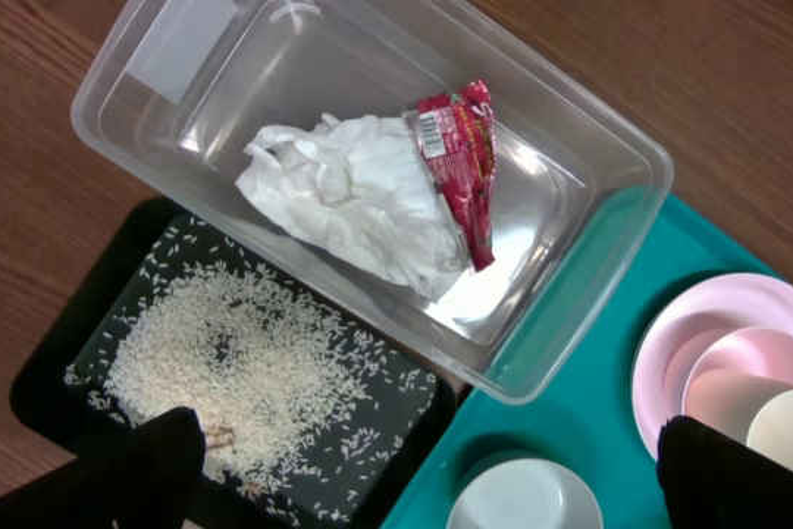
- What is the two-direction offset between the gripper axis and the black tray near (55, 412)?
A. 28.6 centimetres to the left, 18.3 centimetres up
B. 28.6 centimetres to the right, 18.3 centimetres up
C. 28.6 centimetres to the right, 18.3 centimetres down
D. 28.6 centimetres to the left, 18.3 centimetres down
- D. 28.6 centimetres to the left, 18.3 centimetres down
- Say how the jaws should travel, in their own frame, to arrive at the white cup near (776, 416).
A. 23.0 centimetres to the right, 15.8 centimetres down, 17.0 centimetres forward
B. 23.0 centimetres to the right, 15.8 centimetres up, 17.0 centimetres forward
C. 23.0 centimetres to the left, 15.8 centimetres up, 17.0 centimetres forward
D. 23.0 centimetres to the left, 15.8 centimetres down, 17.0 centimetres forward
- A. 23.0 centimetres to the right, 15.8 centimetres down, 17.0 centimetres forward
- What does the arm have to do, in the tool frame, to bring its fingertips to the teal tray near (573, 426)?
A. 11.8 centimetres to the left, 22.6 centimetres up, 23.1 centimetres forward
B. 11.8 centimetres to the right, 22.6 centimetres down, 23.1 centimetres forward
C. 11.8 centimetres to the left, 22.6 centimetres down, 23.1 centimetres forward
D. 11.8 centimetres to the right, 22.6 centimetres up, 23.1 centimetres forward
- B. 11.8 centimetres to the right, 22.6 centimetres down, 23.1 centimetres forward
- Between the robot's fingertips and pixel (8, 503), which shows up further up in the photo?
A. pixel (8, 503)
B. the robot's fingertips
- B. the robot's fingertips
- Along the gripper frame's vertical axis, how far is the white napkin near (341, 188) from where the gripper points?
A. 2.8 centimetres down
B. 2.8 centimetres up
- A. 2.8 centimetres down
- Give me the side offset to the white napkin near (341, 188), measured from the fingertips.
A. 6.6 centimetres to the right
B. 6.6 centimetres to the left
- B. 6.6 centimetres to the left
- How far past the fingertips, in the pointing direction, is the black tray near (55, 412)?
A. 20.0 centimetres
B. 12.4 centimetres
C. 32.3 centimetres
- A. 20.0 centimetres
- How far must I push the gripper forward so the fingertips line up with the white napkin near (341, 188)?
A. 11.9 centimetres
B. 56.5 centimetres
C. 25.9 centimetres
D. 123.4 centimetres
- C. 25.9 centimetres
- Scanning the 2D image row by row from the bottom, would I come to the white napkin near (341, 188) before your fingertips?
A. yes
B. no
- B. no
